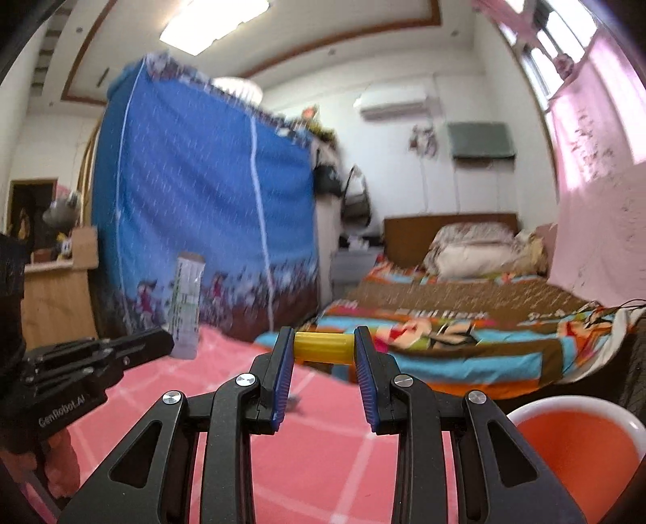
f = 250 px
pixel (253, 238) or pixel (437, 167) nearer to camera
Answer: Pixel (253, 238), by the look of it.
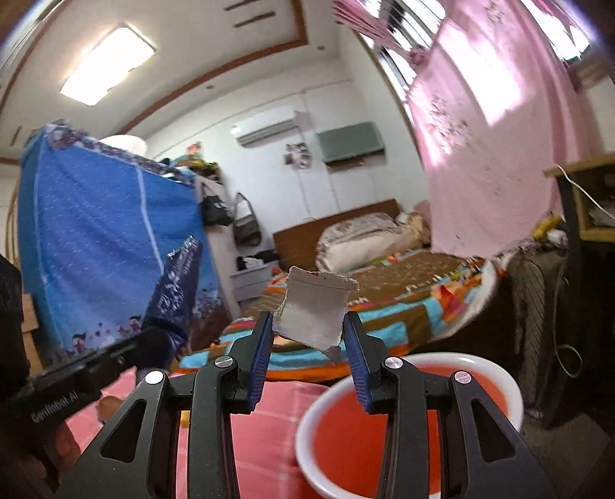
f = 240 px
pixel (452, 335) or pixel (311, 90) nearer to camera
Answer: Pixel (452, 335), by the look of it.
